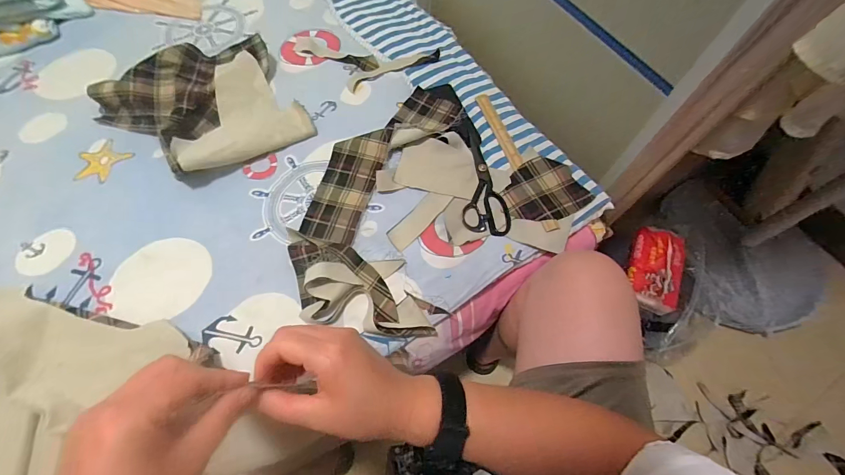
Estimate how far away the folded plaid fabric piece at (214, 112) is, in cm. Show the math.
Edge pixels: (95, 120), (269, 54)
True span across the line of sight ≈ 36.2 cm
Apparent span = √((269 − 95)² + (120 − 54)²) = 186 px
Focal length ≈ 360 px
Depth = focal length × true span / apparent span = 360 × 36.2 / 186 = 70.1 cm
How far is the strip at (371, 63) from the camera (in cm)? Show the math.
Edge pixels: (293, 48), (435, 61)
True span across the line of sight ≈ 31.0 cm
Apparent span = √((435 − 293)² + (61 − 48)²) = 143 px
Depth = focal length × true span / apparent span = 360 × 31.0 / 143 = 78.0 cm
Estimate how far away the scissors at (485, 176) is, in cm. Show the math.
Edge pixels: (469, 117), (473, 231)
True span across the line of sight ≈ 21.6 cm
Apparent span = √((473 − 469)² + (231 − 117)²) = 114 px
Depth = focal length × true span / apparent span = 360 × 21.6 / 114 = 68.2 cm
